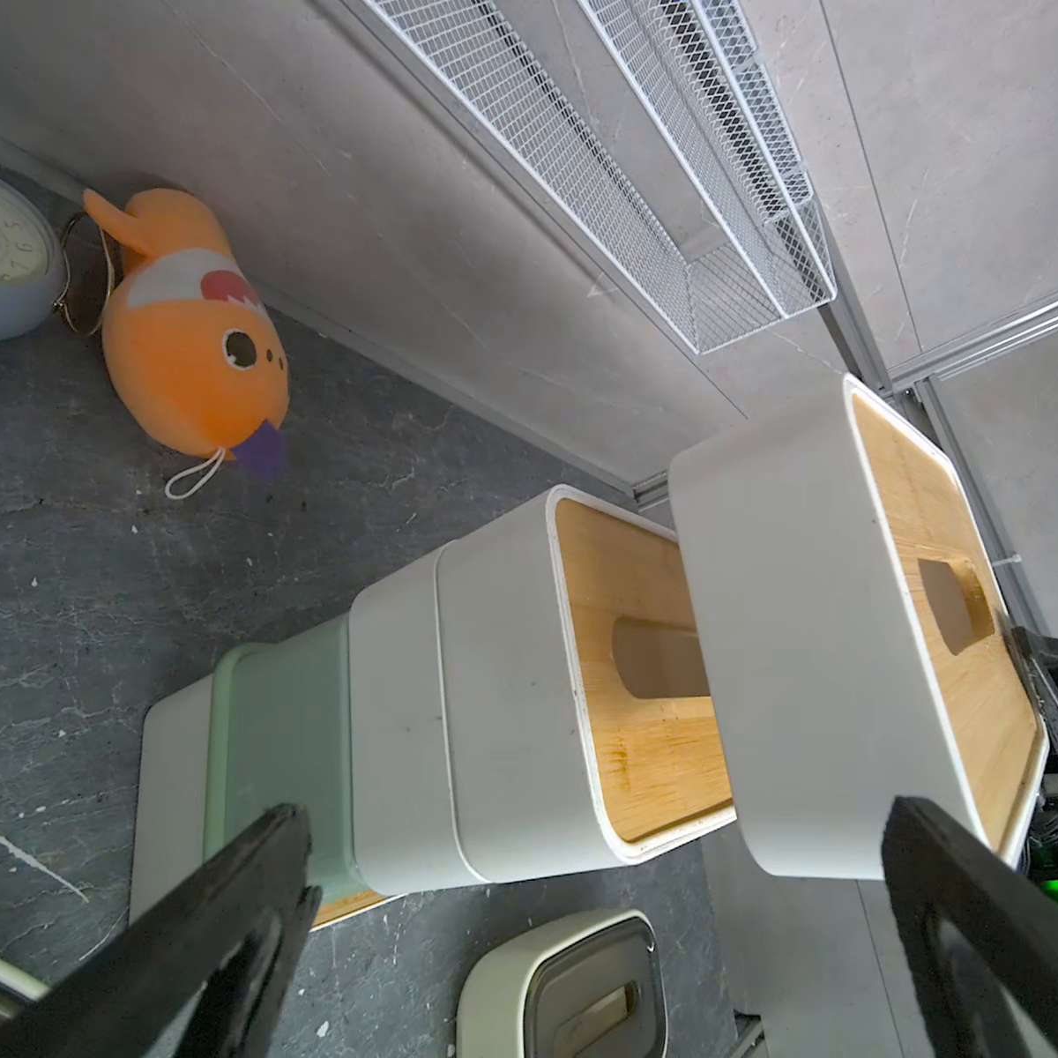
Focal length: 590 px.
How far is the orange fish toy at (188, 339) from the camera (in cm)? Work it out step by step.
Real size: about 17.4 cm
Endpoints: (136, 195), (232, 460)
Size in pixels = sqrt((232 - 136)^2 + (460 - 195)^2) = 282 px
Distance = focal length * real size / size in pixels = 590 * 17.4 / 282 = 36.4 cm
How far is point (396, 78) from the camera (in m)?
0.424
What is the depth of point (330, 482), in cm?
51.2
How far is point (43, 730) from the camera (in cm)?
31.3
